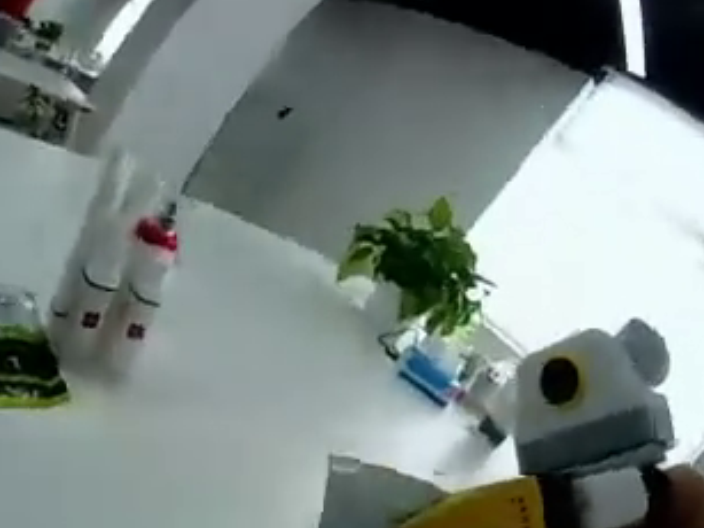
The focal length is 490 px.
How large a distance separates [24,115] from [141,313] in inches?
173.51

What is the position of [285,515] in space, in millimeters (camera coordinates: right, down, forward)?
(-57, 200, 351)

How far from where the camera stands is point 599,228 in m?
2.343

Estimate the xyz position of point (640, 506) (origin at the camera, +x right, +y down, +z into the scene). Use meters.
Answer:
(0.101, 0.078, 0.130)

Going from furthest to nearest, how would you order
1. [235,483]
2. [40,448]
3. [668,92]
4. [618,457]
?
[668,92] → [235,483] → [40,448] → [618,457]

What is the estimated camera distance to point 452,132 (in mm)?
2825

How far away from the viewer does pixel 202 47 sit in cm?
252.3

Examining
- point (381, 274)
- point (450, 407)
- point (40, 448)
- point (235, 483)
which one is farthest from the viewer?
point (381, 274)

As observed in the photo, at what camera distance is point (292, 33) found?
364.6 cm

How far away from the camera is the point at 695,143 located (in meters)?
2.170

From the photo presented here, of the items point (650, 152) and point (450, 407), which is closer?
point (450, 407)

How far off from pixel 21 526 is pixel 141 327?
0.661ft

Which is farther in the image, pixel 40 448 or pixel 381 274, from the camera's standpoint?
pixel 381 274

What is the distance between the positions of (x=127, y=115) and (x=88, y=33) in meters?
3.519

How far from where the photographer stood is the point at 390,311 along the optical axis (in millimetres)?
1200

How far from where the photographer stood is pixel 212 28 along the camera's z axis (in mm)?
2492

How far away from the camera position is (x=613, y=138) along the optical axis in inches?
95.14

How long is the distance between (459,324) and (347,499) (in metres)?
1.149

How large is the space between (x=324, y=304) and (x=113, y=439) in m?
0.830

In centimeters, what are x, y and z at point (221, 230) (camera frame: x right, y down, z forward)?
(-31.3, -9.0, 114.7)

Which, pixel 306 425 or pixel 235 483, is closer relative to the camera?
pixel 235 483

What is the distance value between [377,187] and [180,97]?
130.3cm

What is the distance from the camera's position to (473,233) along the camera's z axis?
2.674 meters
